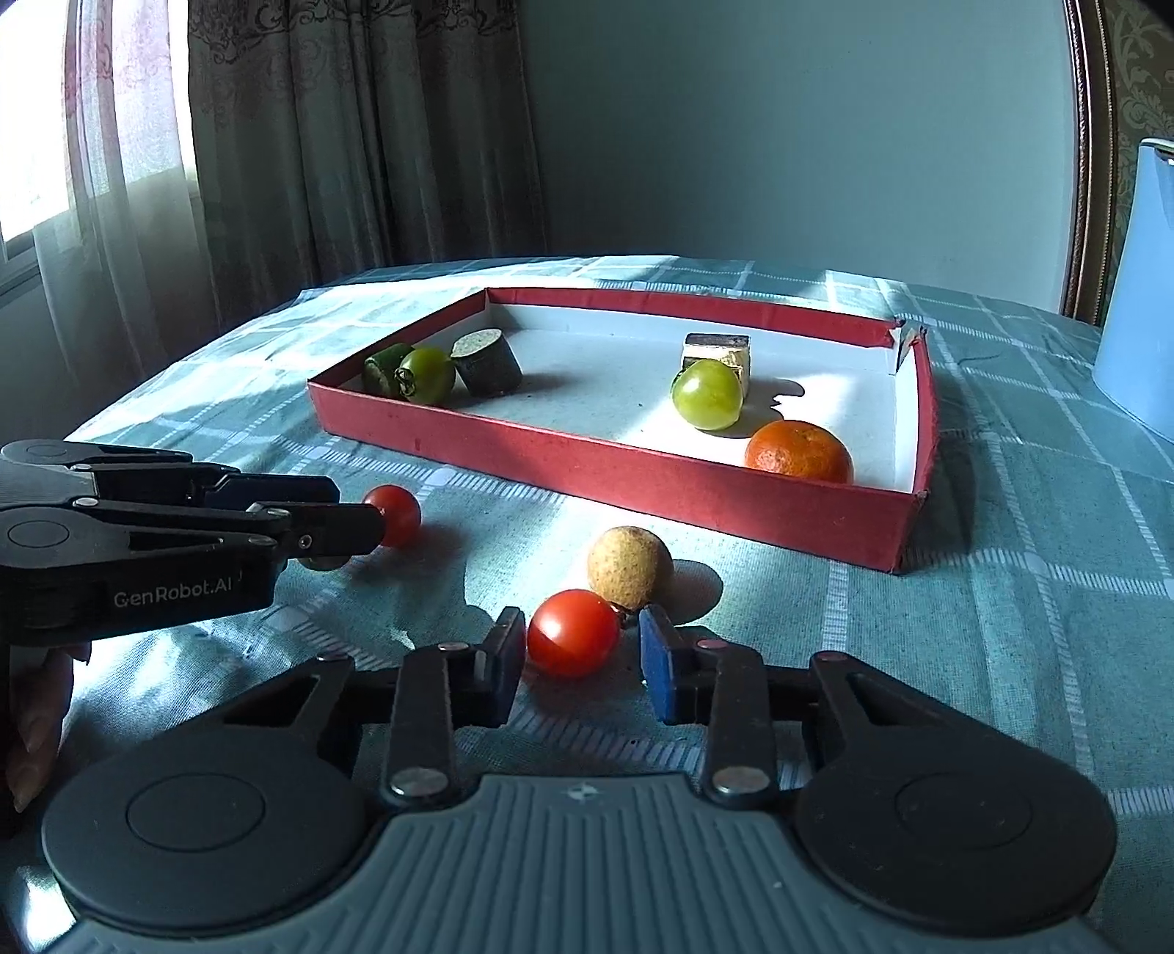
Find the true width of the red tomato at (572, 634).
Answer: 0.9 inches
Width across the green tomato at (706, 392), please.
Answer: 1.4 inches
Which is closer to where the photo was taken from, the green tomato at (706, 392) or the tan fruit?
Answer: the tan fruit
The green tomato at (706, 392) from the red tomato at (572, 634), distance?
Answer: 6.1 inches
